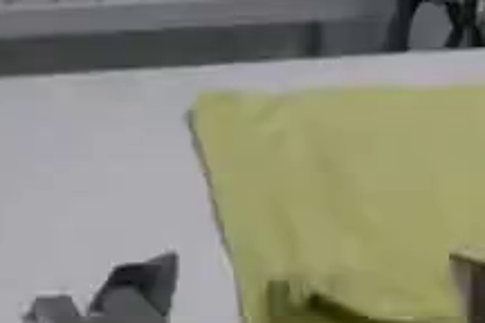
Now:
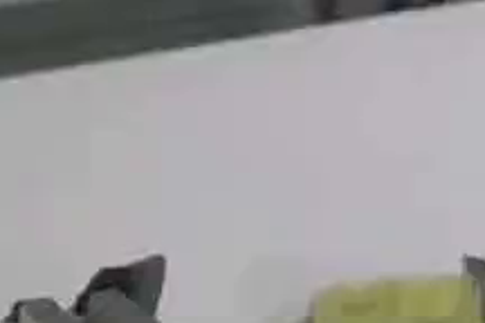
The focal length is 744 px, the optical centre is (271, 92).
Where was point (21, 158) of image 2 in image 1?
[15, 133]
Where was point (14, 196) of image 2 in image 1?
[6, 156]
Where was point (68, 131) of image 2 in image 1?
[55, 118]
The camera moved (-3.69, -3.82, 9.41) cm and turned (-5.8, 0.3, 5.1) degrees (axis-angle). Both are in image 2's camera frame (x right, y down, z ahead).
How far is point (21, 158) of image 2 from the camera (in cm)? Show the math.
In image 1: (15, 133)
Lens distortion: small
Corrected for the turn = (15, 133) rotated by (5.8, -0.3, -5.1) degrees = (12, 81)
Parallax in y = 81 − 158 = -77 px
Pixels from centre = 81 − 92 = -11 px
Depth = (focal length × move down − pixels from centre × move ahead) ÷ parallax = (744 × (-3.82) − (-11) × 9.41) ÷ (-77) = (-2842.08 − (-103.51)) ÷ (-77) = -2738.57 ÷ (-77) = 35.6 cm
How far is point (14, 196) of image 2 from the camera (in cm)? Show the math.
In image 1: (6, 156)
Lens distortion: small
Corrected for the turn = (6, 156) rotated by (5.8, -0.3, -5.1) degrees = (6, 104)
Parallax in y = 104 − 196 = -92 px
Pixels from centre = 104 − 92 = 12 px
Depth = (focal length × move down − pixels from centre × move ahead) ÷ parallax = (744 × (-3.82) − 12 × 9.41) ÷ (-92) = (-2842.08 − 112.92) ÷ (-92) = -2955 ÷ (-92) = 32.1 cm
